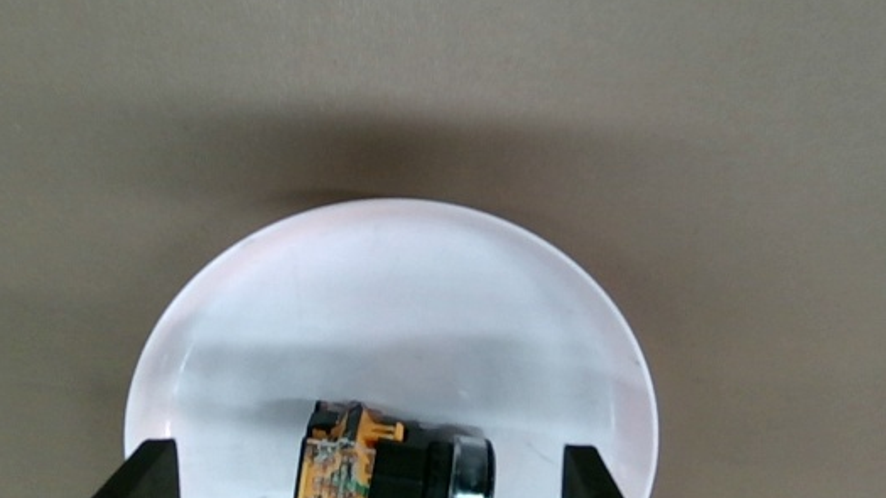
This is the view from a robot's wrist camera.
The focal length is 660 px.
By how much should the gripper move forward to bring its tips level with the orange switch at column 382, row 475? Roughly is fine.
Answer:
~5 centimetres
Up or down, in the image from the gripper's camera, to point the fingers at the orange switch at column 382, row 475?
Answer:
down
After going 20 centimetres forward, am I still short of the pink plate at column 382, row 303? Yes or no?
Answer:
no
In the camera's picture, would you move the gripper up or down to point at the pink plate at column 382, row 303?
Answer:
up
